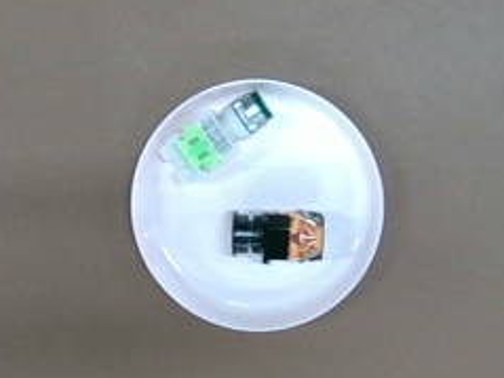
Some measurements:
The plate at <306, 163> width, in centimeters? My estimate is 18.5 centimeters.
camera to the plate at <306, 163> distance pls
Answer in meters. Around 0.602 meters.
